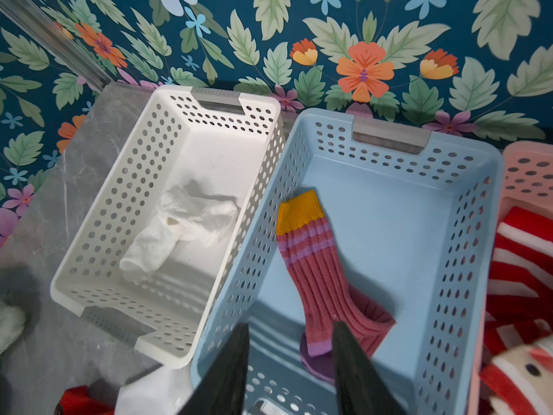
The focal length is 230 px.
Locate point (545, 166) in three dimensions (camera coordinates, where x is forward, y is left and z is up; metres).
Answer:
(0.217, -0.262, 0.038)

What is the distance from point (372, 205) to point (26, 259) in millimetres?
581

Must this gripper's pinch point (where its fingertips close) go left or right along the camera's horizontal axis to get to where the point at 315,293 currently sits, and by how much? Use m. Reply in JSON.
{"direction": "right", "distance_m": 0.044}

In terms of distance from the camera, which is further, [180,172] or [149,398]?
[180,172]

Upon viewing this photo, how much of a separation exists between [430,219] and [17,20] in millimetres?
748

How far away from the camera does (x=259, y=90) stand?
15.33 inches

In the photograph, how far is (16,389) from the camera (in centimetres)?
34.7

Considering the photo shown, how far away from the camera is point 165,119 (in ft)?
1.201

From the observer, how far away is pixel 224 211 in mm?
345

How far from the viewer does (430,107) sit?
0.964ft

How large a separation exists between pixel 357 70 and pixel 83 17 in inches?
18.21

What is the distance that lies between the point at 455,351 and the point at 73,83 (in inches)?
30.89

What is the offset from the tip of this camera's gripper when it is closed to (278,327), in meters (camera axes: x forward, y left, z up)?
(0.196, 0.000, -0.090)

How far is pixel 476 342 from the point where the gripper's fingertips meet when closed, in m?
0.179

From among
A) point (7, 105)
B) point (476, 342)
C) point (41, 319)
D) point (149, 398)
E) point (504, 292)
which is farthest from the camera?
point (7, 105)

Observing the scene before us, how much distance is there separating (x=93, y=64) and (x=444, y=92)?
0.666m

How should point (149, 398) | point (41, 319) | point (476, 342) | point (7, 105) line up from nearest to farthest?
point (476, 342)
point (149, 398)
point (41, 319)
point (7, 105)

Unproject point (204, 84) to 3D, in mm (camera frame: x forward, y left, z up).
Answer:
(429, 132, 213)

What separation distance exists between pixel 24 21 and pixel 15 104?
0.141 metres

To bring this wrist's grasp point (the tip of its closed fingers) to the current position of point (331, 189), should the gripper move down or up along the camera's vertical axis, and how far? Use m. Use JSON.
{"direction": "up", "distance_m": 0.073}

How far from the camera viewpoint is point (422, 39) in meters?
0.230

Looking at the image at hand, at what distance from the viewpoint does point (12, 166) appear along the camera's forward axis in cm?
48.2

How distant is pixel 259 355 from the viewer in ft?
0.938

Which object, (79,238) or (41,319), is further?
(41,319)

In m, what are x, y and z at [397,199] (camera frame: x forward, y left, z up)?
(0.299, -0.158, 0.010)

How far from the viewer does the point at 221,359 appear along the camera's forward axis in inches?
2.87
